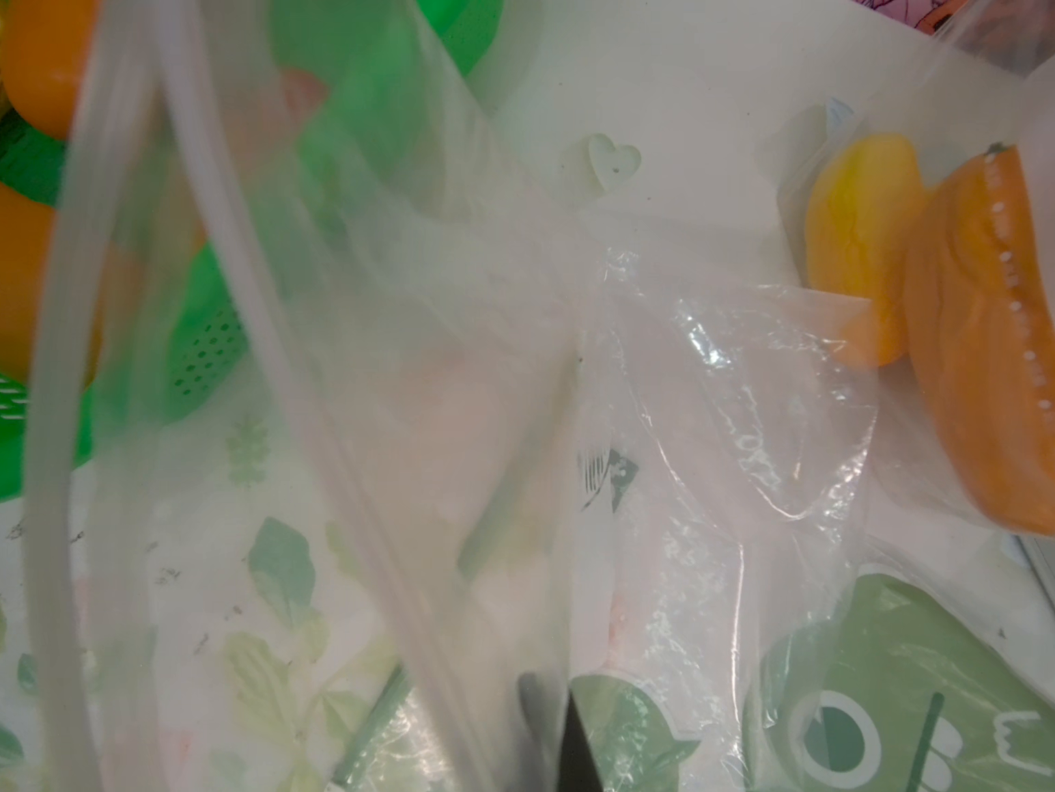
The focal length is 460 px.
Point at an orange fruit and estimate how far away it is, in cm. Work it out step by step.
Location: (991, 368)
Edges: (945, 180), (1034, 532)
Size in pixels = √((1034 − 945)² + (532 − 180)²) = 363 px
Real size ≈ 14.4 cm
Depth = focal length × real size ÷ size in pixels = 460 × 14.4 ÷ 363 = 18.2 cm
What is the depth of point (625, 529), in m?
0.253
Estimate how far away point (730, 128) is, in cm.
28.8
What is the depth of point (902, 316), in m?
0.231
